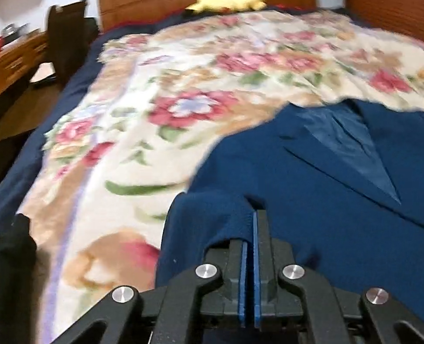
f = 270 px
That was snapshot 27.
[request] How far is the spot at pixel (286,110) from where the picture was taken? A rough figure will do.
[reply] The scene depth at the spot at pixel (286,110) is 48 cm.
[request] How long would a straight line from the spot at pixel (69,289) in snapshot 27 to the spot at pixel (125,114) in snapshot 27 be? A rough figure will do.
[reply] Going straight from the spot at pixel (69,289) in snapshot 27 to the spot at pixel (125,114) in snapshot 27 covers 43 cm.
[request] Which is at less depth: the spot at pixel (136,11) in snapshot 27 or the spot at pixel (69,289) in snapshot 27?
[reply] Out of the spot at pixel (136,11) in snapshot 27 and the spot at pixel (69,289) in snapshot 27, closest to the camera is the spot at pixel (69,289) in snapshot 27.
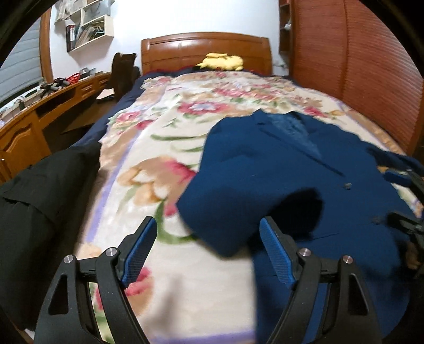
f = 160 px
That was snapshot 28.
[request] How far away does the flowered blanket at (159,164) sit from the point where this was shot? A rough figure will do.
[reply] In camera coordinates, the flowered blanket at (159,164) has a depth of 31 cm.
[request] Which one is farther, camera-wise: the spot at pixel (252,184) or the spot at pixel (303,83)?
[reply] Between the spot at pixel (252,184) and the spot at pixel (303,83), the more distant from the lens is the spot at pixel (303,83).
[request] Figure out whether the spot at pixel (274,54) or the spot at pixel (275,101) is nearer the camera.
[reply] In this photo, of the spot at pixel (275,101) and the spot at pixel (274,54), the one closer to the camera is the spot at pixel (275,101).
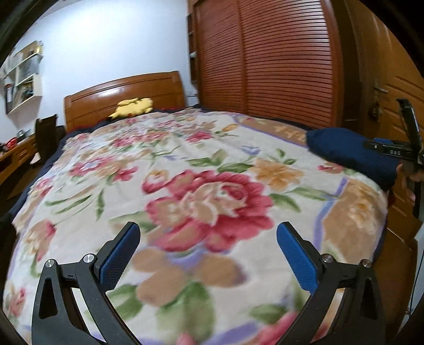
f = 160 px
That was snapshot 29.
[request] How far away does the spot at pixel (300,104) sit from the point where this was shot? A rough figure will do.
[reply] The spot at pixel (300,104) appears at a camera distance of 72 cm.
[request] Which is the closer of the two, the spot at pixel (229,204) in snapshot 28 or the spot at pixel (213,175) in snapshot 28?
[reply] Of the two, the spot at pixel (229,204) in snapshot 28 and the spot at pixel (213,175) in snapshot 28, the one nearest the camera is the spot at pixel (229,204) in snapshot 28.
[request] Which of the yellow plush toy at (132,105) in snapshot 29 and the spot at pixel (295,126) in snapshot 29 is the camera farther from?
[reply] Of the yellow plush toy at (132,105) in snapshot 29 and the spot at pixel (295,126) in snapshot 29, the one with the larger depth is the yellow plush toy at (132,105) in snapshot 29.
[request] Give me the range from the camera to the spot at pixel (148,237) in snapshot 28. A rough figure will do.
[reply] The spot at pixel (148,237) in snapshot 28 is at a depth of 9 cm.
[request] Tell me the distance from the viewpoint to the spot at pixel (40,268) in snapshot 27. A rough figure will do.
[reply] From the lens, the spot at pixel (40,268) in snapshot 27 is about 31 cm away.
